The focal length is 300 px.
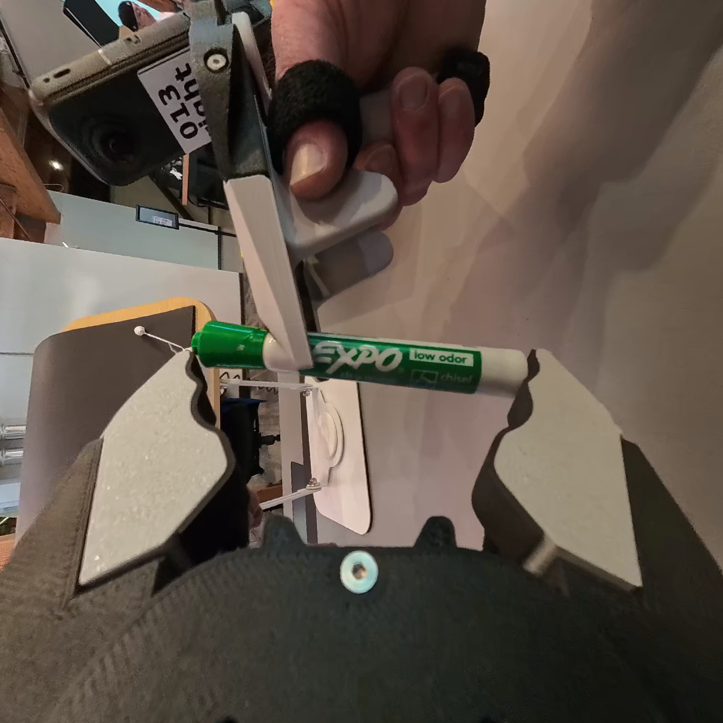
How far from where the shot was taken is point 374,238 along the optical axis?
148 mm

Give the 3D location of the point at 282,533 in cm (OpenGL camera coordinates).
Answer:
(-1.5, -3.2, -5.7)

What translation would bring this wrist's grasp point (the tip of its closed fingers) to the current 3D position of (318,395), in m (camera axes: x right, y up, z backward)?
(-0.063, -0.061, -0.299)

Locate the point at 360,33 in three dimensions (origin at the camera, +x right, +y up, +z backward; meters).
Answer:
(0.000, 0.129, -0.119)

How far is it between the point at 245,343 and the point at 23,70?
8.29 metres

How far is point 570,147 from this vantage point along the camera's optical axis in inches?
6.50

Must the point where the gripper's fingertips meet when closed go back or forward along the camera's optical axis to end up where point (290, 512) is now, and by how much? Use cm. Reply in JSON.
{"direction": "forward", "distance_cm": 43.9}

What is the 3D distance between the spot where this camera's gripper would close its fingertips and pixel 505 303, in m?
0.11

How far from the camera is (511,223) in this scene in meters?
0.20

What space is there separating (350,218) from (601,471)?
0.338 feet

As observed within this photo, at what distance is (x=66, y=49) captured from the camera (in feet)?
15.18

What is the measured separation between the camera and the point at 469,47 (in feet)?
0.45

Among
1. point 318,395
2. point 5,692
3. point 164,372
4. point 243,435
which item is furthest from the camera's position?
point 243,435

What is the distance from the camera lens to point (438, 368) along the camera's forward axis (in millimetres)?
106

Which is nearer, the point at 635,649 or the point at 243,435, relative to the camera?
the point at 635,649

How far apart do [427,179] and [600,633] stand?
164 millimetres

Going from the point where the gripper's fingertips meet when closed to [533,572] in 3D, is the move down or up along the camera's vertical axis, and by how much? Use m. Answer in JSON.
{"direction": "down", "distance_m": 0.051}

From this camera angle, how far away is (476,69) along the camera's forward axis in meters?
0.13

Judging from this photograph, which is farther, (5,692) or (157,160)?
(157,160)

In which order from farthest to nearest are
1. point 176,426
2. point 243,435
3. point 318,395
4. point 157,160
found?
1. point 243,435
2. point 318,395
3. point 157,160
4. point 176,426

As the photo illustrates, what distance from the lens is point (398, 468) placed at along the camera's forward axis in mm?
294

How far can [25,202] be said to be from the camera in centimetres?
494.9

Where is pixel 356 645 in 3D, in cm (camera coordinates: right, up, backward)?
(-0.1, -3.9, -4.2)

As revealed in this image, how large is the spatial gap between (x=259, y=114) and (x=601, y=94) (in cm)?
17.0

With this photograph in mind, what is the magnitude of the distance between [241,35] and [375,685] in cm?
18.3

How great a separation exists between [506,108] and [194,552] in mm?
276

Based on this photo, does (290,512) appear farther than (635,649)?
Yes
